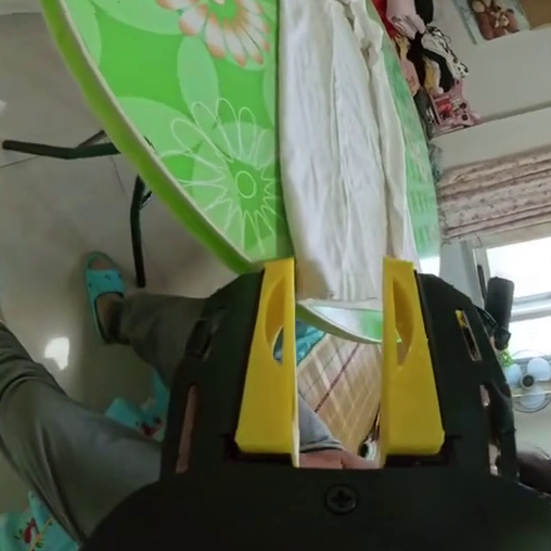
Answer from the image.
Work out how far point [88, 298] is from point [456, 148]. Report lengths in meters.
About 2.435 m, straight-line.
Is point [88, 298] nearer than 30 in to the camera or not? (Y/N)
N
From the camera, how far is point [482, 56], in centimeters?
It's about 156.7 cm away.
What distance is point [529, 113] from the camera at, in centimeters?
That's 148.7 cm.
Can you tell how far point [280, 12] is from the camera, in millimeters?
229 mm or so.
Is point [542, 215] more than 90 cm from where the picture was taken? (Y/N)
Y
